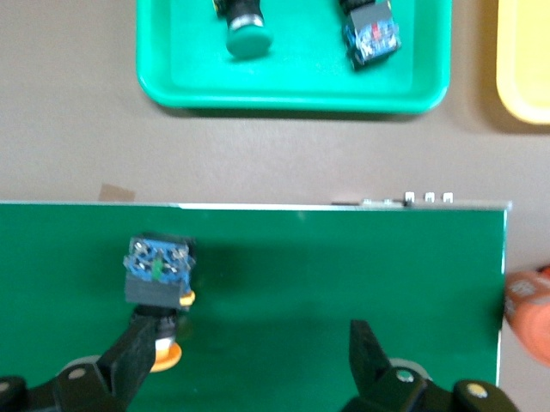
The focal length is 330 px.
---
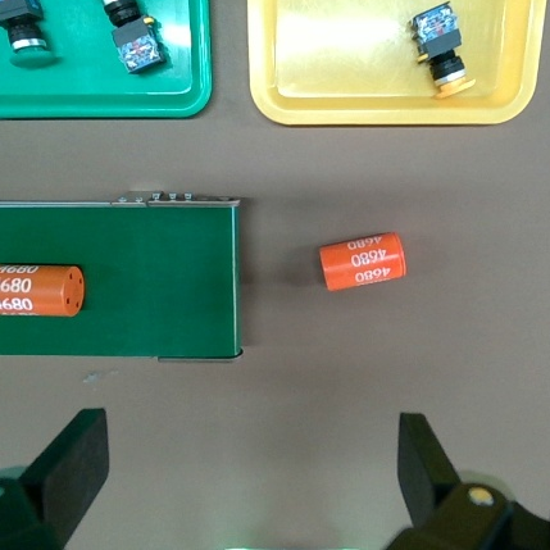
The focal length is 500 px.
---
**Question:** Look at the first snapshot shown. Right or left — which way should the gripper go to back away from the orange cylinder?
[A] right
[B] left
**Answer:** B

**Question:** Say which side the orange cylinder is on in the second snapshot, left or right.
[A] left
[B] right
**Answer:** A

